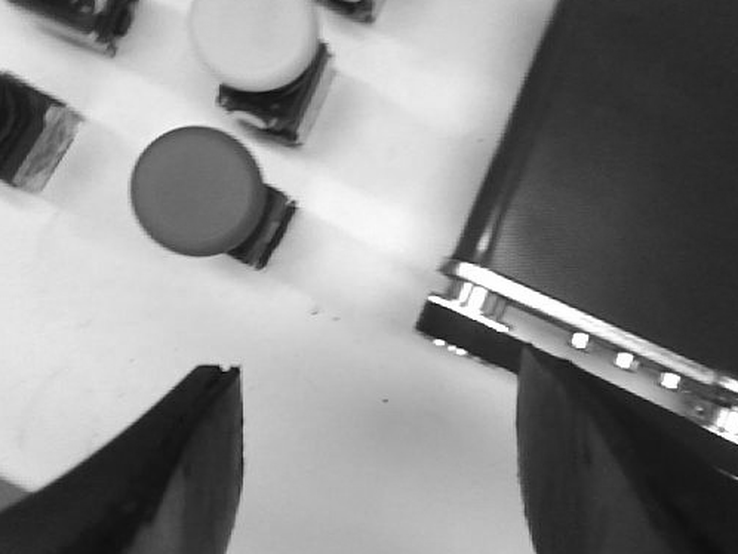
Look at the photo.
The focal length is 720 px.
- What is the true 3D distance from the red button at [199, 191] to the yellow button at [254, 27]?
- Best guess: 5.1 centimeters.
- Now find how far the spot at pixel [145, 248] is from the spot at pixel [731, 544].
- approx 24.6 centimeters
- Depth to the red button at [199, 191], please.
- That's 20.7 centimeters.
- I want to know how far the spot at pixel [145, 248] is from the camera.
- The camera is 28.1 centimeters from the spot at pixel [145, 248].
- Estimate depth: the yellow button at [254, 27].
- Roughly 21.0 centimeters.
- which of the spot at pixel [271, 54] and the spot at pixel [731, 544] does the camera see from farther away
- The spot at pixel [271, 54].
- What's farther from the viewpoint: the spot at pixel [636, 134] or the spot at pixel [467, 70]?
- The farther one is the spot at pixel [467, 70].
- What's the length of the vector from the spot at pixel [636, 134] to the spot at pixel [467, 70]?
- Around 8.9 centimeters.
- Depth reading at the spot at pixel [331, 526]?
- Around 27.6 centimeters.
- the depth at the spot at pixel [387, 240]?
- 28.0 centimeters, roughly.
